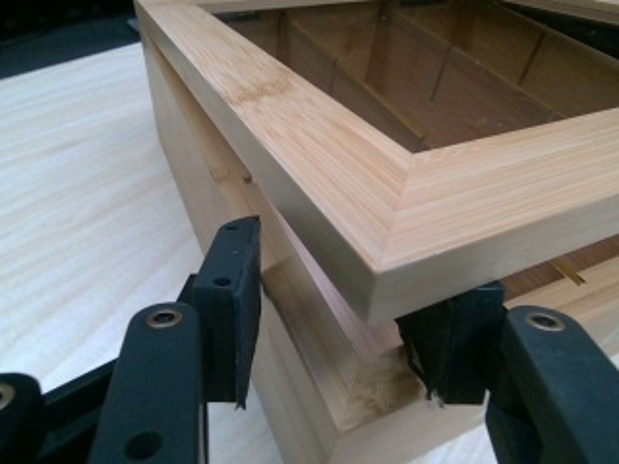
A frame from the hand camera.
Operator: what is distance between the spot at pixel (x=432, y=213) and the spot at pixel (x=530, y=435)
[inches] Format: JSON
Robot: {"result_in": 1.5}
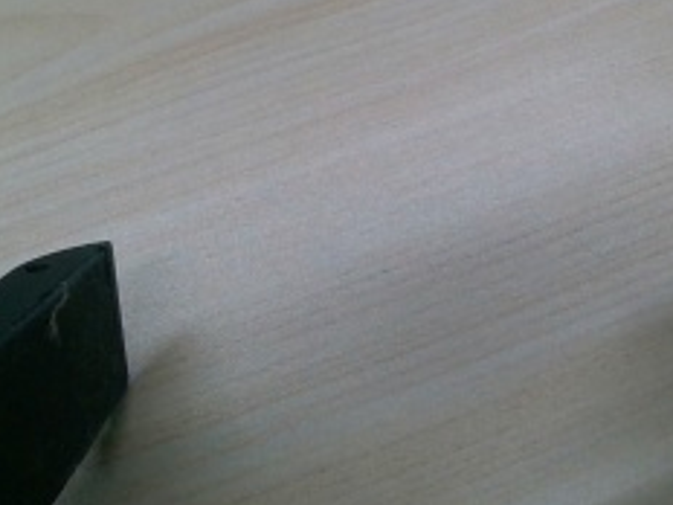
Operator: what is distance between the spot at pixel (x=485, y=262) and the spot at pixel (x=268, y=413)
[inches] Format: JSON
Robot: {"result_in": 2.0}
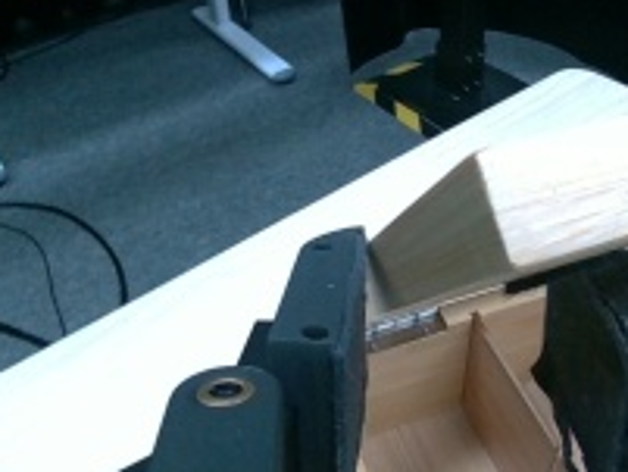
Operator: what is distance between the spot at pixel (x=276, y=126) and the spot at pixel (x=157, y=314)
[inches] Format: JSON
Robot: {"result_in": 53.7}
